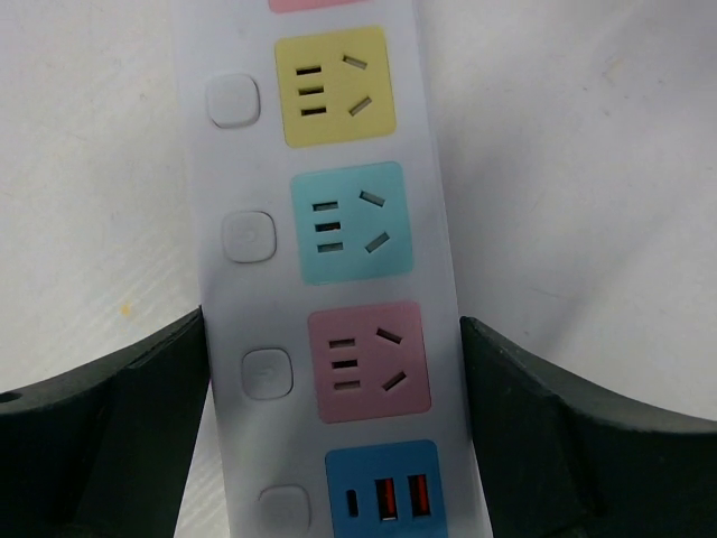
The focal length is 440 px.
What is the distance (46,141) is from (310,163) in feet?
0.327

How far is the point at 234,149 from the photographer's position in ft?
0.427

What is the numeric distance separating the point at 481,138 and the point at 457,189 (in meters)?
0.022

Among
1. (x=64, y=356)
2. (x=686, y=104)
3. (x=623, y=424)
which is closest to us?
(x=623, y=424)

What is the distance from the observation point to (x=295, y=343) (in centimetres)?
12.9

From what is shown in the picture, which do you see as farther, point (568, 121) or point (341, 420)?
point (568, 121)

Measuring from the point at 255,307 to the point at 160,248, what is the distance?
5.3 cm

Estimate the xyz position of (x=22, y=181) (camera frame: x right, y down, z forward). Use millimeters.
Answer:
(-118, -32, 153)

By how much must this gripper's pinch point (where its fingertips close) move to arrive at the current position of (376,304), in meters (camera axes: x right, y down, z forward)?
(0.012, -0.008, -0.019)

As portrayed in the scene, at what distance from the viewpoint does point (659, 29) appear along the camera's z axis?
0.578 ft

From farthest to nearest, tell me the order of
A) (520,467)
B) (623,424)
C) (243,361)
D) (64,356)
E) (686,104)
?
1. (686,104)
2. (64,356)
3. (243,361)
4. (520,467)
5. (623,424)

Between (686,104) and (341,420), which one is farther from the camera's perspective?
(686,104)

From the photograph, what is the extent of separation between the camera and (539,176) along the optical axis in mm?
170

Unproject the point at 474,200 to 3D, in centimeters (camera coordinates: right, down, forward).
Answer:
(4.5, -2.7, 16.7)

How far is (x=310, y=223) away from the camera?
131mm

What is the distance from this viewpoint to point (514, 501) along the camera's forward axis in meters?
0.097

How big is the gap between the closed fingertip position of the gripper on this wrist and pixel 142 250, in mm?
75

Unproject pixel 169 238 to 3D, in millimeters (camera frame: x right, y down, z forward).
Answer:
(-67, -12, 157)

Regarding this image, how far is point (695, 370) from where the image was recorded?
174 millimetres

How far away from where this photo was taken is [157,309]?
0.512 ft

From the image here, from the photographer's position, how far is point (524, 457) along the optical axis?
9.1 cm

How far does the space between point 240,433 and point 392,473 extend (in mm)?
47

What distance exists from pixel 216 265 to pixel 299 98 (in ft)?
0.183

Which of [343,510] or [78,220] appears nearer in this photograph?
[343,510]

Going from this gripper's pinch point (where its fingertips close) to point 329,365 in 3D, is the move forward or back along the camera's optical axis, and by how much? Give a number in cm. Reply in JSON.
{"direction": "back", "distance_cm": 2.0}

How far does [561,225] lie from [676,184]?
0.052m

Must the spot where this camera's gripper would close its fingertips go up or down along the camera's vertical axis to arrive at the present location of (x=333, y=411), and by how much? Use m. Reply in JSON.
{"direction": "down", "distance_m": 0.024}
